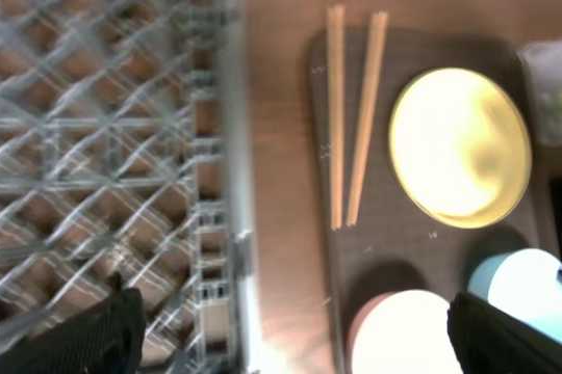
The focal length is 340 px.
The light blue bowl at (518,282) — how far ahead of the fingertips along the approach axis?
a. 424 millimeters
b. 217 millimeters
b.

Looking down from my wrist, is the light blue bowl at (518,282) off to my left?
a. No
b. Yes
a.

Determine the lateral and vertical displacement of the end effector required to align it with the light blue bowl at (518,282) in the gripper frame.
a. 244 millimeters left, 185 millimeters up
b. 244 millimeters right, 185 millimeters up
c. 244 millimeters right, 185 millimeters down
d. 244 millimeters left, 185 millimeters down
c.

